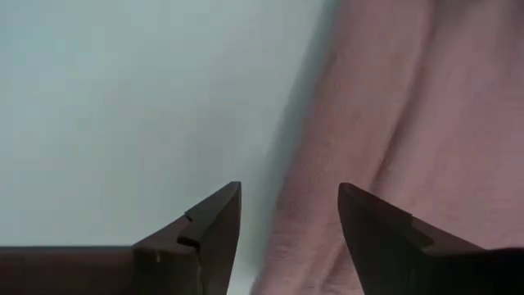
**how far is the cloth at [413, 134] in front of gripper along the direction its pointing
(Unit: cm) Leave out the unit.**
8.4

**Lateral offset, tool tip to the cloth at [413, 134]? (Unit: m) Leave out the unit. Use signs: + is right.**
+0.097

